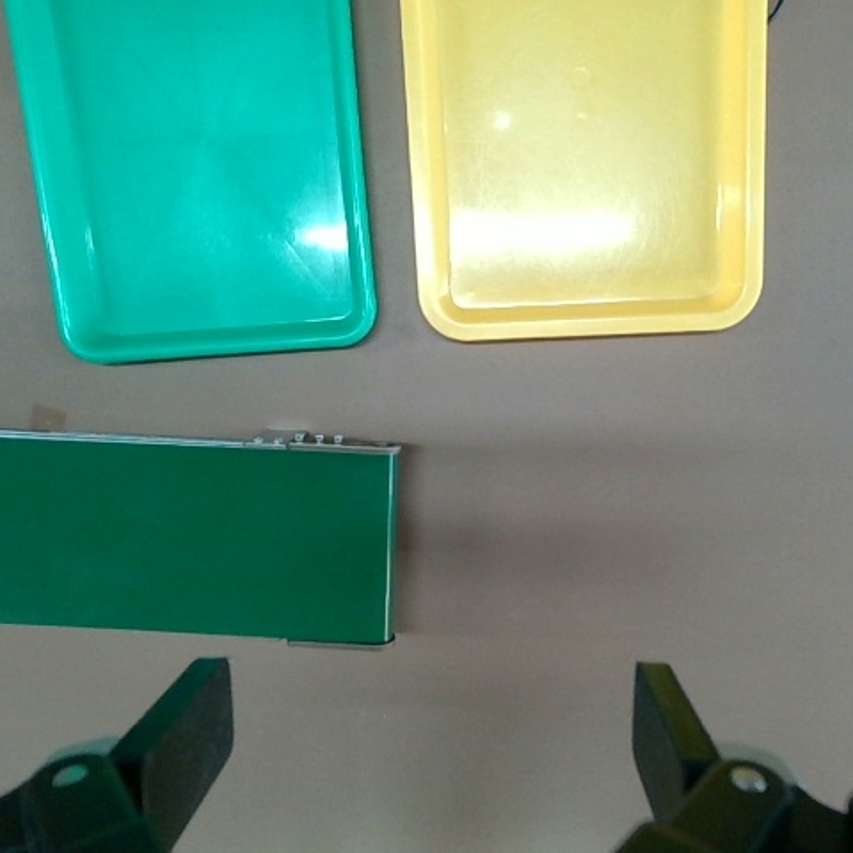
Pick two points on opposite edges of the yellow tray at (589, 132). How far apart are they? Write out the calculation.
Real size ≈ 26.4 cm
Edge pixels: (413, 170), (763, 170)
Size in pixels = 763 − 413 = 350 px
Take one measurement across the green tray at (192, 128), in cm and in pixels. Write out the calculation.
Real size ≈ 25.0 cm
Edge pixels: (35, 185), (361, 157)
Size in pixels = √((361 − 35)² + (185 − 157)²) = 327 px
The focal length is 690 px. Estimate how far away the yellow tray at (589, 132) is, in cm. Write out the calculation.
Distance = focal length × real size / size in pixels = 690 × 26.4 / 350 = 52.0 cm
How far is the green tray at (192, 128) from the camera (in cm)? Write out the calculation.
Distance = focal length × real size / size in pixels = 690 × 25.0 / 327 = 52.8 cm
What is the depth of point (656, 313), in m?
0.539
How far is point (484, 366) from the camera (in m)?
0.563
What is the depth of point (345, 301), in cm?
55.5
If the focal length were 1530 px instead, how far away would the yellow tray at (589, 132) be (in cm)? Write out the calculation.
Distance = focal length × real size / size in pixels = 1530 × 26.4 / 350 = 115.4 cm
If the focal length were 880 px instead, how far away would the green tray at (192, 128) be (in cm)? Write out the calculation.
Distance = focal length × real size / size in pixels = 880 × 25.0 / 327 = 67.3 cm
